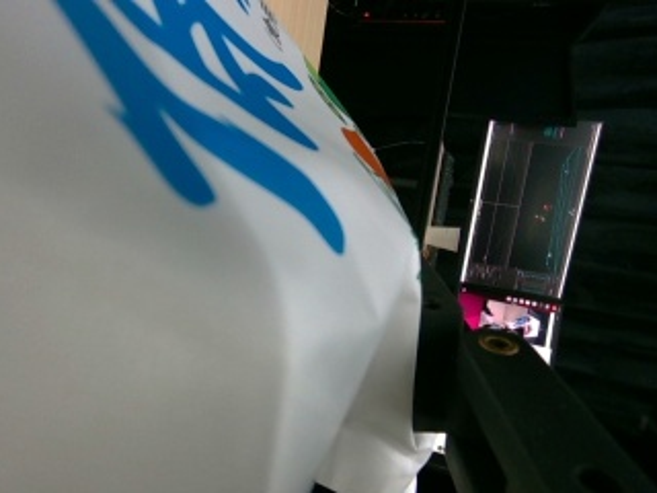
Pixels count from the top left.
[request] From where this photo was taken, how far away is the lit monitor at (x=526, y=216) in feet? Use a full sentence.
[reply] The camera is separated from the lit monitor at (x=526, y=216) by 5.0 ft.
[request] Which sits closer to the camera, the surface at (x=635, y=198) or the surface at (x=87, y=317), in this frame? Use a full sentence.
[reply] Between the surface at (x=635, y=198) and the surface at (x=87, y=317), the lens is nearest to the surface at (x=87, y=317).
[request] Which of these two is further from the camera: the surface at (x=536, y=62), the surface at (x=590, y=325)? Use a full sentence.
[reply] Between the surface at (x=590, y=325) and the surface at (x=536, y=62), the one that lies farther from the camera is the surface at (x=590, y=325).
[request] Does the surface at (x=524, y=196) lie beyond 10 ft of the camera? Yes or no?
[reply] no
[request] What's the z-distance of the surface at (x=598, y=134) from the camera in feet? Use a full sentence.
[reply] The distance from the camera to the surface at (x=598, y=134) is 4.8 ft.
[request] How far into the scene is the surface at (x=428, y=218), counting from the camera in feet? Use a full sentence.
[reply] The camera is separated from the surface at (x=428, y=218) by 3.9 ft.
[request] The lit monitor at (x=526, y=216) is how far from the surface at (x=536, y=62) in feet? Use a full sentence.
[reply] The distance from the surface at (x=536, y=62) to the lit monitor at (x=526, y=216) is 1.6 ft.
